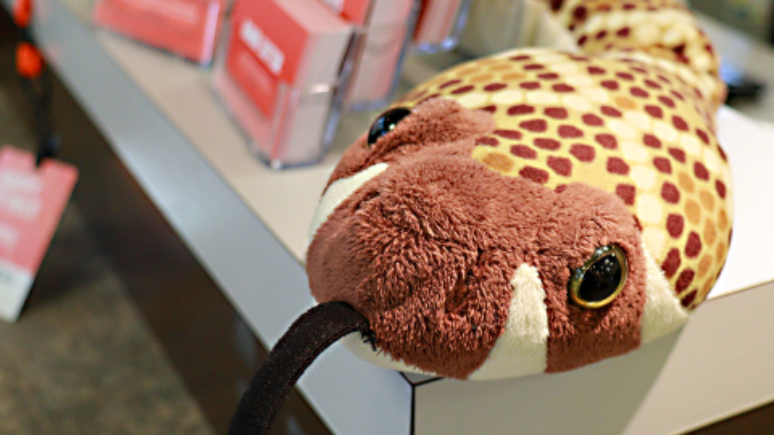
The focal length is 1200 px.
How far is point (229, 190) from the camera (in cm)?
64.5
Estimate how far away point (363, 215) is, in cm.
46.8
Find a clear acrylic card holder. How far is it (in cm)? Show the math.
Location: (286, 121)
Edges: (218, 95), (334, 134)
Size in pixels = sqrt((334 - 218)**2 + (134 - 95)**2) = 122 px
True size ~ 6.8 cm
Distance = focal length * true size / size in pixels = 1200 * 6.8 / 122 = 66.9 cm
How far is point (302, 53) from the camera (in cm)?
63.4
